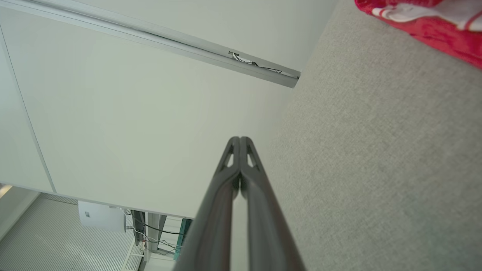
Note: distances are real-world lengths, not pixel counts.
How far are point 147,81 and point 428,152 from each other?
2.482 ft

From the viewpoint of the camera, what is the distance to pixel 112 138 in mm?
848

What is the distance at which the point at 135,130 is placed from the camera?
0.818 metres

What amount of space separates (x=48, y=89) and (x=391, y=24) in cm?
103.6

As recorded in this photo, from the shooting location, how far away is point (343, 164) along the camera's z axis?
0.195 m

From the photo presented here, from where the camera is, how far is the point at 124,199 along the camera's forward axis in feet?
3.735

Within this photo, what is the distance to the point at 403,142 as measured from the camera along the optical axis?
14.2 centimetres

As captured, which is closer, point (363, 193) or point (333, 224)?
point (363, 193)

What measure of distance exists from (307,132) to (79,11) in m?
0.750

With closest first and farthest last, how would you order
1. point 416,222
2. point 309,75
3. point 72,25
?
point 416,222, point 309,75, point 72,25

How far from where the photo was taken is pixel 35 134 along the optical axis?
0.843 m

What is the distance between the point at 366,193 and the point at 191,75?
0.631 meters

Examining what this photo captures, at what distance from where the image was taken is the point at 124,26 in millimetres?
582

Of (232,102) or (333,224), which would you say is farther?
(232,102)

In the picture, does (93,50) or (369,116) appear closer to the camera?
(369,116)

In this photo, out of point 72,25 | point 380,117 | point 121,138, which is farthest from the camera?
point 121,138

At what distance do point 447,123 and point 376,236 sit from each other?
0.098 m

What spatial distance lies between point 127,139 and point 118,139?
0.038m

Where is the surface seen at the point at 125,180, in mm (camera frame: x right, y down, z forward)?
(-620, 242, 1028)

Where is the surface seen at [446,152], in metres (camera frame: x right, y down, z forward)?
(0.132, 0.011, 0.115)

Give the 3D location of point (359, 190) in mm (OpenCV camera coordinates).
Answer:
(108, 50, 171)

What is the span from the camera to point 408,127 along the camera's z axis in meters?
0.141

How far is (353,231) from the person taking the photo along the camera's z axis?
0.553 feet
